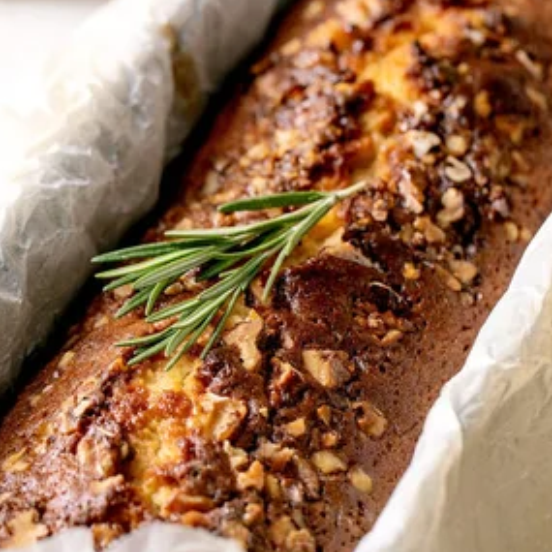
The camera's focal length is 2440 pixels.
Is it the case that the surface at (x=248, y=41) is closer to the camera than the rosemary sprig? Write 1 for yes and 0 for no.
0

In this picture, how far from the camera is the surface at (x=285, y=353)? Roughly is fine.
The distance between the lens and the surface at (x=285, y=353) is 473 mm.

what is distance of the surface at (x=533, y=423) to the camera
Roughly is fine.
From the look of it, the surface at (x=533, y=423) is 466 mm from the camera.

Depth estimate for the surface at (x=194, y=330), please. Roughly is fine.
In this image, the depth of the surface at (x=194, y=330) is roughly 471 mm.

